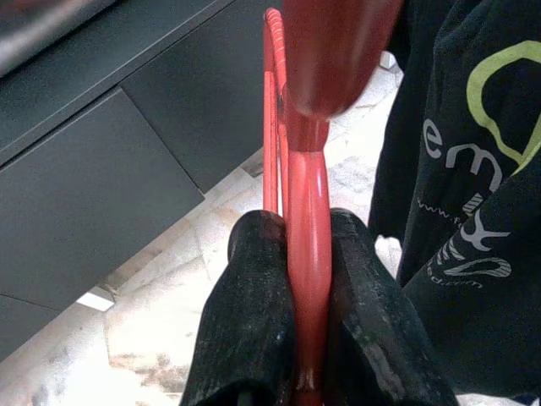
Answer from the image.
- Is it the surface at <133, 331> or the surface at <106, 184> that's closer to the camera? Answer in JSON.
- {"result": "surface at <106, 184>"}
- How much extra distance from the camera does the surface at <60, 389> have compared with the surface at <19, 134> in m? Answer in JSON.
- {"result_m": 0.390}
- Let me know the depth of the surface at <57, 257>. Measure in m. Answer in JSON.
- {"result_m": 0.602}
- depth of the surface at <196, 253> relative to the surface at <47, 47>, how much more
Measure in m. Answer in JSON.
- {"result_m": 0.390}
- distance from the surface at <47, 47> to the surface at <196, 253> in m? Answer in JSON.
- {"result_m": 0.572}
